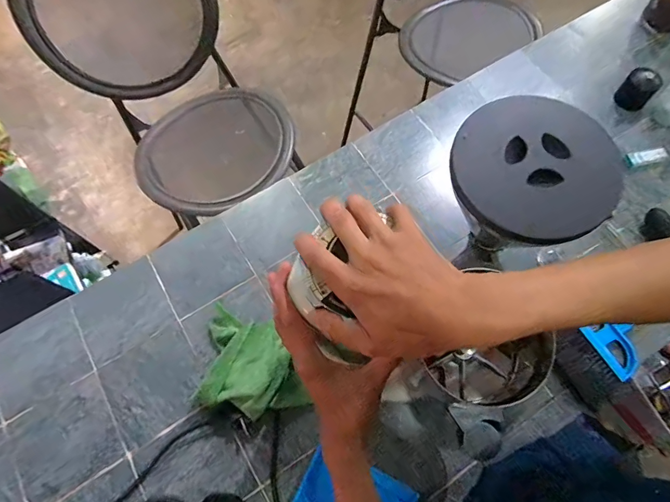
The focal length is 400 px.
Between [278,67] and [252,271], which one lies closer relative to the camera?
[252,271]

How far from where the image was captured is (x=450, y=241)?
0.722m

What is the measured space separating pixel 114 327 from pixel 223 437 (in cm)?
27.9

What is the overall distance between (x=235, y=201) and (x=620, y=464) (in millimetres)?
922

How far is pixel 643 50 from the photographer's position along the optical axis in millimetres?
862

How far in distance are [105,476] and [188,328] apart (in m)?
0.242

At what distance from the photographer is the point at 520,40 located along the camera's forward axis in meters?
1.249

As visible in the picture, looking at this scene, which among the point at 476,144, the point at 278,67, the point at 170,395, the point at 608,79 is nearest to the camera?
the point at 476,144

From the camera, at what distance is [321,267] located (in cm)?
33.5

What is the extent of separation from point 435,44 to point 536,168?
117.6cm

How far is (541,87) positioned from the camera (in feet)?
2.772

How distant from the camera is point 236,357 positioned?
64.1cm

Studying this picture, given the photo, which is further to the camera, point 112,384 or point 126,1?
point 126,1

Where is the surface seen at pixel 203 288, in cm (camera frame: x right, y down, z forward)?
(-23.5, 6.8, 74.4)

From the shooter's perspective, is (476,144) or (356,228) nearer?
(356,228)

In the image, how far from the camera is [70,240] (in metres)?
1.595

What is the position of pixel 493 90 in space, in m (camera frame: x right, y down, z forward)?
(0.353, -0.356, 0.854)

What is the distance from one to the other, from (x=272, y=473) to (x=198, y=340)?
24.7cm

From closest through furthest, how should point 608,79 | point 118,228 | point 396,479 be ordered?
point 396,479 → point 608,79 → point 118,228

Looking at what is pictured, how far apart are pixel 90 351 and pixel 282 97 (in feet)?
6.879

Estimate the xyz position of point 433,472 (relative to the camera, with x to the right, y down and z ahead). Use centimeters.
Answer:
(15.0, 33.3, 58.8)

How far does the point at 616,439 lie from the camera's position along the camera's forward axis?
0.573 m

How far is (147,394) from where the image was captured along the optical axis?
0.674m
